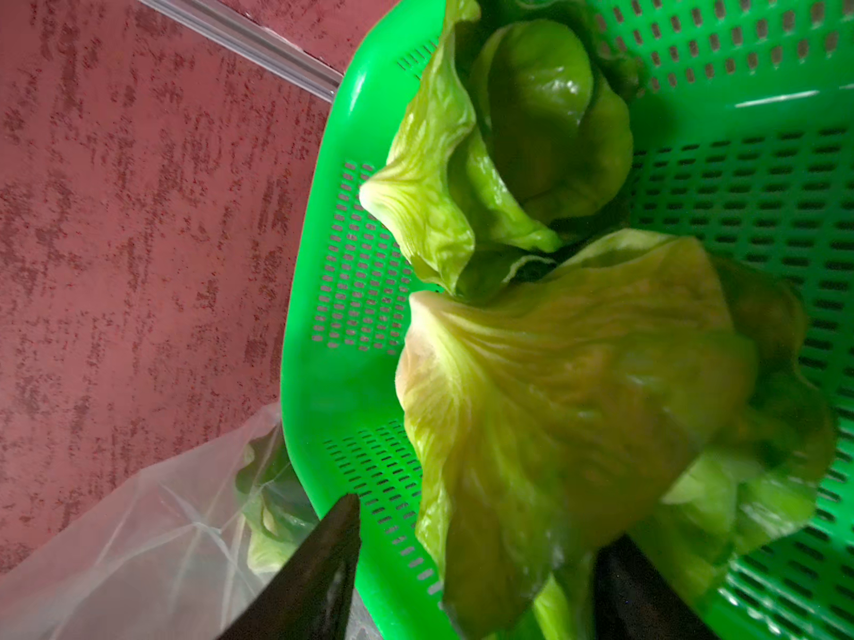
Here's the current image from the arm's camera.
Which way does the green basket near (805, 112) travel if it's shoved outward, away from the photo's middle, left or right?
Right.

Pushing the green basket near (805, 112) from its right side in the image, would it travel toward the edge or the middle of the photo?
The middle.

